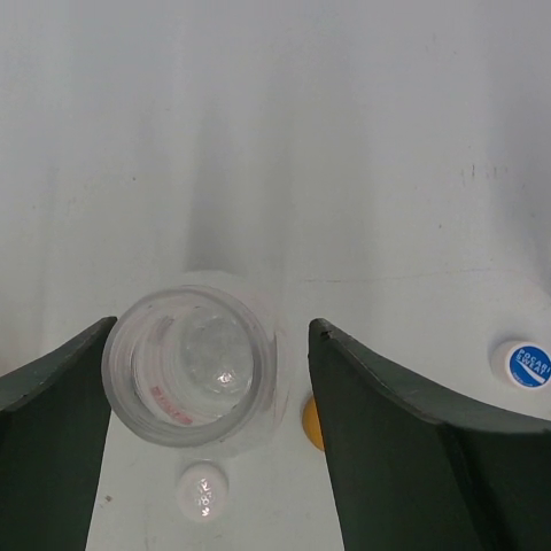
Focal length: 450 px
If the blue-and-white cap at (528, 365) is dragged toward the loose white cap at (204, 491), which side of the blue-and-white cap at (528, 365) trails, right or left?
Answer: Right.
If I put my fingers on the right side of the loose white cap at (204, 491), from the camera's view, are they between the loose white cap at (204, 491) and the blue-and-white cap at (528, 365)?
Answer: Yes.
